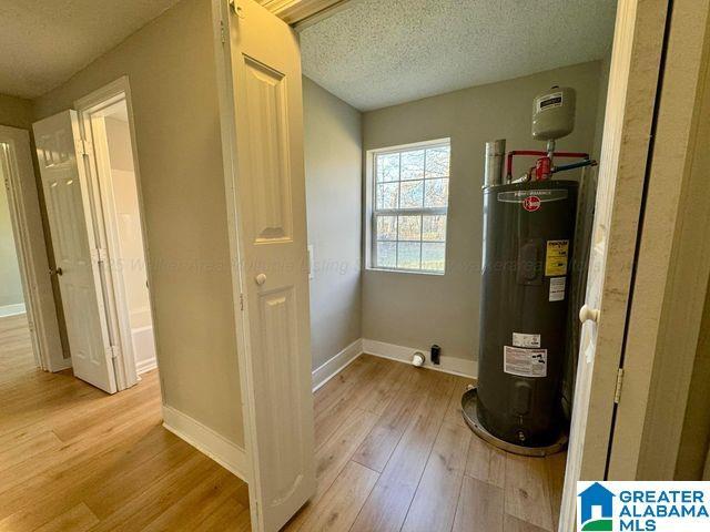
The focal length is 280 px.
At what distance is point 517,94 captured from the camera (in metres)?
1.98

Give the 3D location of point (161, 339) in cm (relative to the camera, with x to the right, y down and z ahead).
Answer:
(-122, 47, 175)

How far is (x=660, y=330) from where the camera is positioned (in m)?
0.50

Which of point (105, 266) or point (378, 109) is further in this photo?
point (378, 109)

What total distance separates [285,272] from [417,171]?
1889mm

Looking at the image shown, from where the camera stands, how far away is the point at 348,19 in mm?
1433

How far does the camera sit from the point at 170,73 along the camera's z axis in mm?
1359

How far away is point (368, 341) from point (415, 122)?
6.91 feet

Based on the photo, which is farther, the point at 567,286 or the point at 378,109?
the point at 378,109

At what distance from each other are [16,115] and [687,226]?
12.7ft

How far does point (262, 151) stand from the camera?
3.10ft

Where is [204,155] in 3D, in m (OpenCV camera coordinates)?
(-0.72, -0.53, 1.32)

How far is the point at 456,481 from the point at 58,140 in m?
3.37

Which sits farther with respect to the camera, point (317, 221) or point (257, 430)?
point (317, 221)

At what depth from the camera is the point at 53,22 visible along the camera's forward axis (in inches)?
54.7

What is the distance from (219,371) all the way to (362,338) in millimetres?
1612

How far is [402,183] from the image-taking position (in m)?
2.60

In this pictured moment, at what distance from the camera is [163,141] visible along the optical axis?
144 cm

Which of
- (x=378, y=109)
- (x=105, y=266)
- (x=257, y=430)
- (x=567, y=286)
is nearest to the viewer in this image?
(x=257, y=430)

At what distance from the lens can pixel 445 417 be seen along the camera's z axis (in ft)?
6.25

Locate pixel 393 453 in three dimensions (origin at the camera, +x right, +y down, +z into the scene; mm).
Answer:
(222, 1090, 1605)

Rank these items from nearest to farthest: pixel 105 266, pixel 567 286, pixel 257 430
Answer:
1. pixel 257 430
2. pixel 567 286
3. pixel 105 266

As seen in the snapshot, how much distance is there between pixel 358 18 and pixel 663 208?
1603 mm
